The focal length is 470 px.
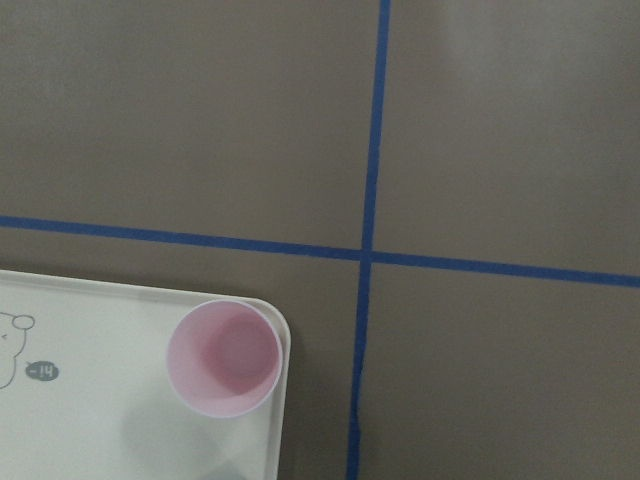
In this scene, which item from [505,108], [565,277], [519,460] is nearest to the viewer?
[519,460]

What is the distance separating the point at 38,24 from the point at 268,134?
0.817 ft

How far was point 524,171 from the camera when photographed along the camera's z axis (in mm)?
409

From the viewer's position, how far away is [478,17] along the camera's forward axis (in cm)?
43.5

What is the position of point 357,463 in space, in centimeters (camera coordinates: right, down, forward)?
(2.9, 17.6, 36.9)

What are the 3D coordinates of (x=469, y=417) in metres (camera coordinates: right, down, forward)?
(0.120, 0.141, 0.374)

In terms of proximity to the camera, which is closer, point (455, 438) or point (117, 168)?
point (455, 438)

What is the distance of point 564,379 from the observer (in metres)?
0.379

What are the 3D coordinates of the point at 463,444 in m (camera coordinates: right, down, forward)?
(0.114, 0.161, 0.371)

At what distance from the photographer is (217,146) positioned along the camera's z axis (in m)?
0.416

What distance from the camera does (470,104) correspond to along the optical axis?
1.378 ft

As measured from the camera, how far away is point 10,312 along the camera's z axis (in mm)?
391

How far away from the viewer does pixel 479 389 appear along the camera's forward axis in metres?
0.378

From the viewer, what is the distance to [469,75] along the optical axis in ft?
1.394

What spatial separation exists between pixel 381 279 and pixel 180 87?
252 millimetres

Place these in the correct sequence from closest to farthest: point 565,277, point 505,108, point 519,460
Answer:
point 519,460
point 565,277
point 505,108

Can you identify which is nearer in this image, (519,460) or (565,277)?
(519,460)

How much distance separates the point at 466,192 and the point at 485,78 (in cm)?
11.0

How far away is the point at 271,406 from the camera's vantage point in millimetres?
375

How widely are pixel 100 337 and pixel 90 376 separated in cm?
3.2

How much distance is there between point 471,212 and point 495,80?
4.99 inches

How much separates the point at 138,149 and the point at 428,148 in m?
0.259

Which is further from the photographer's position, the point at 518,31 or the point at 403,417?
the point at 518,31
